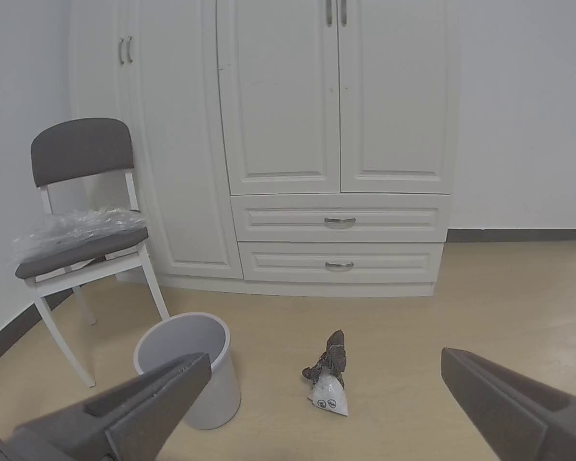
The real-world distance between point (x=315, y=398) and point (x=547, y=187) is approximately 179.7 cm.
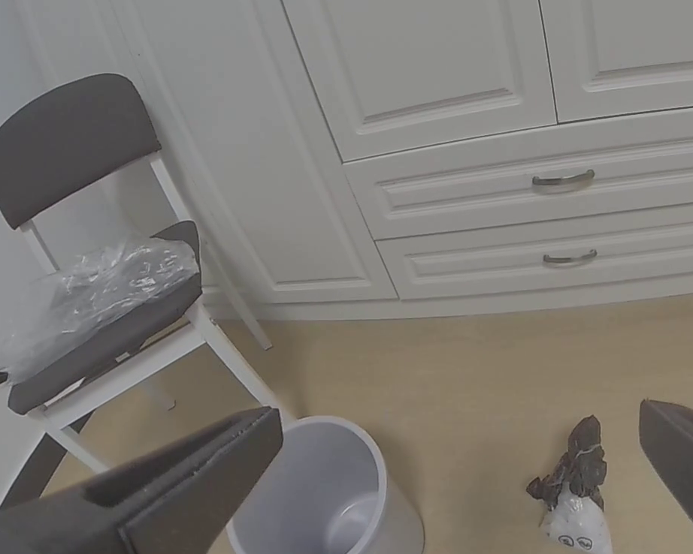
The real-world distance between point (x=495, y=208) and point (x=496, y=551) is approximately 58.3 cm.
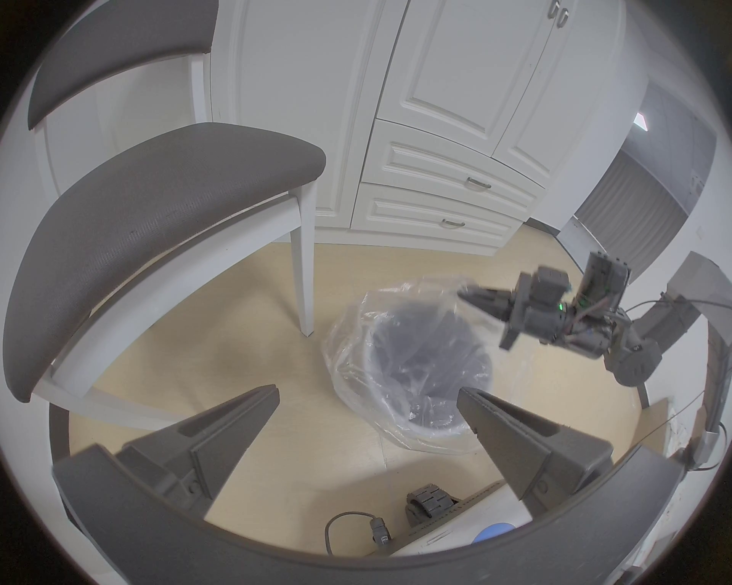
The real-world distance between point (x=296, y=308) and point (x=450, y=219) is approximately 63.8 cm.
